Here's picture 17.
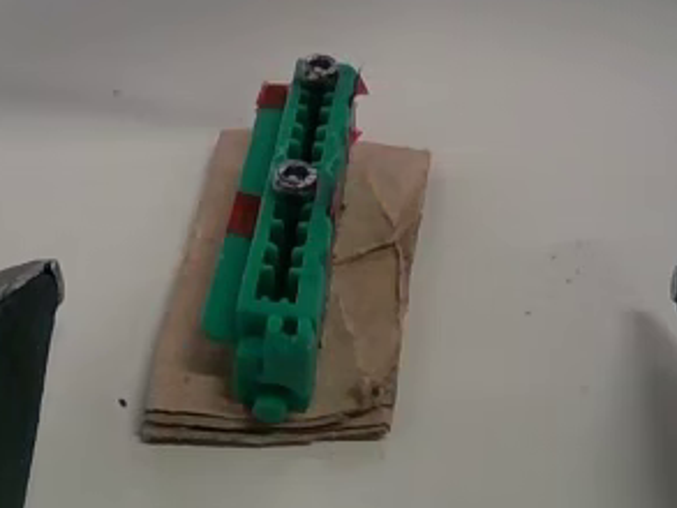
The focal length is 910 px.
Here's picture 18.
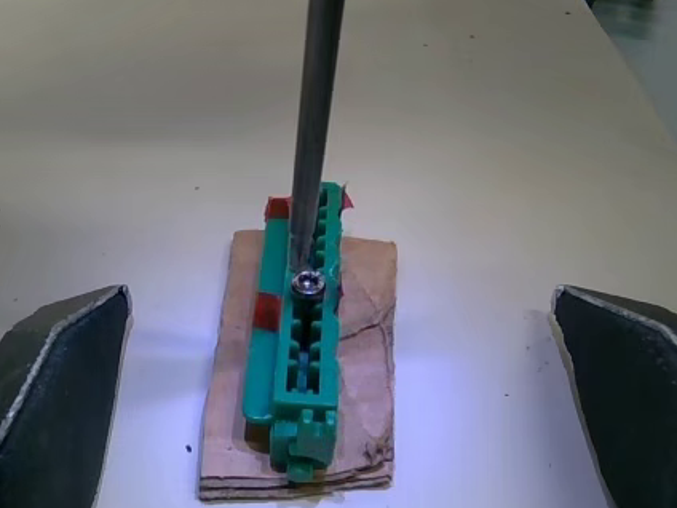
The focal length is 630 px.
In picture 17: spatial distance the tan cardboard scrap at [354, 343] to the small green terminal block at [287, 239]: 0.6 in
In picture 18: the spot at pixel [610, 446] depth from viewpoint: 3.4 in
